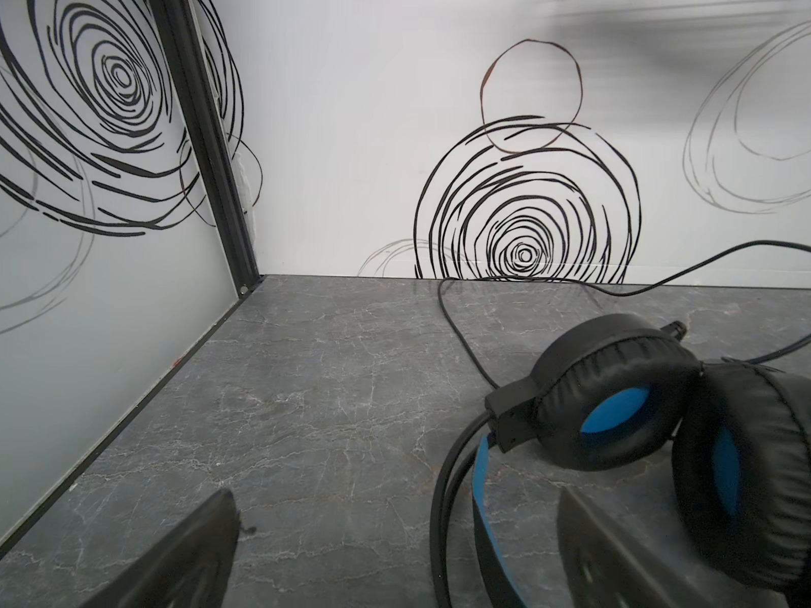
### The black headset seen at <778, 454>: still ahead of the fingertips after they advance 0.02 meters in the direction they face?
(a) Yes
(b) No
a

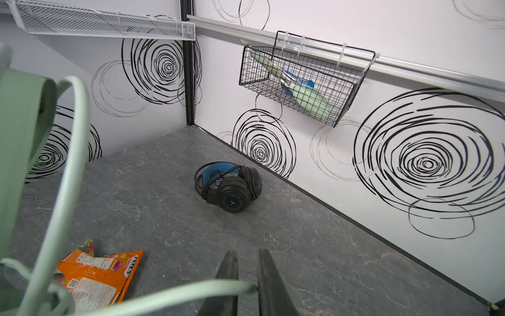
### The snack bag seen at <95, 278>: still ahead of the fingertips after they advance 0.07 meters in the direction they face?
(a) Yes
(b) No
a

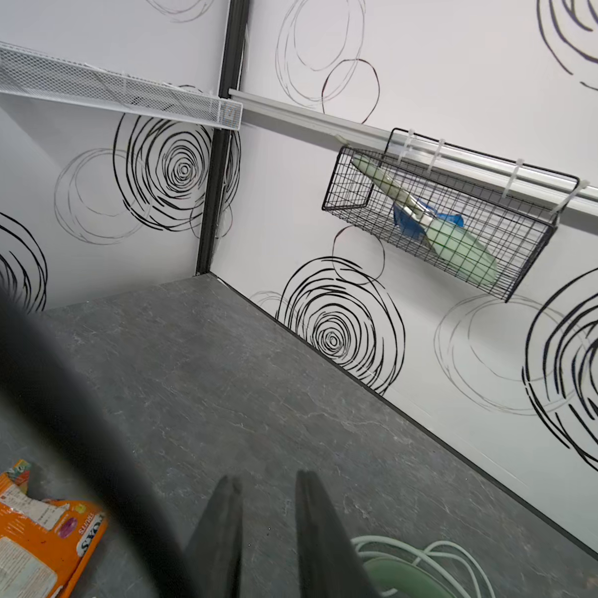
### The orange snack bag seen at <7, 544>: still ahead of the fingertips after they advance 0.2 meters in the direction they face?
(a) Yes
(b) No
b

